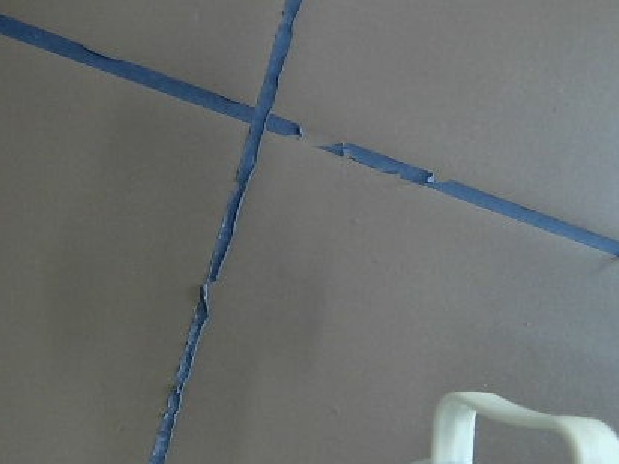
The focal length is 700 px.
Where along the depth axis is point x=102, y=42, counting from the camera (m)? 0.390 metres
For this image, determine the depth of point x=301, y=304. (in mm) 444 millimetres
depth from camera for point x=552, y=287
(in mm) 517 millimetres
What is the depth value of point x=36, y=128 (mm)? 379 millimetres
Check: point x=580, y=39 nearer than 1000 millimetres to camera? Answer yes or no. yes
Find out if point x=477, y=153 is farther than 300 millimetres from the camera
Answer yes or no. yes
